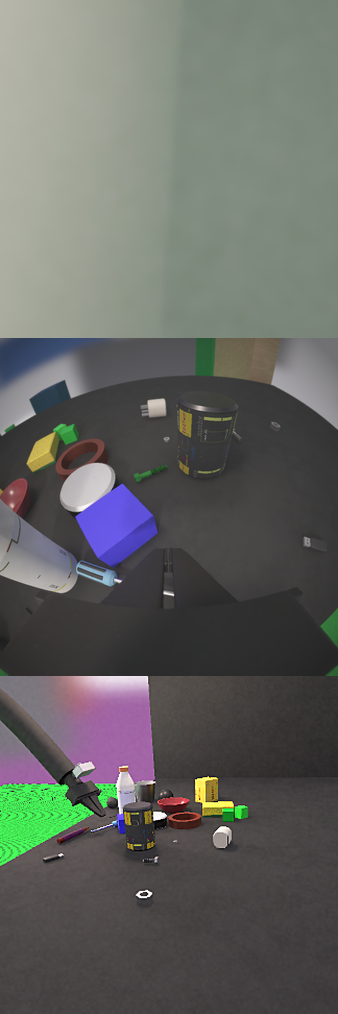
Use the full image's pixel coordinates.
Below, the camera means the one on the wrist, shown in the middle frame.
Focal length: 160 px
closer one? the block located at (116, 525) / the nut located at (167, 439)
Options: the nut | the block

the block

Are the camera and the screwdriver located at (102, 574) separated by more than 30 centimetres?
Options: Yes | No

No

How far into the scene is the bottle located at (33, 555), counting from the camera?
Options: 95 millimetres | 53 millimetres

95 millimetres

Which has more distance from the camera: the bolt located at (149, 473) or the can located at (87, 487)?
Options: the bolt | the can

the bolt

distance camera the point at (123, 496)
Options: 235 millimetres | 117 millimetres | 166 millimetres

166 millimetres

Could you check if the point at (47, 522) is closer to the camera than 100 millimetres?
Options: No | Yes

No

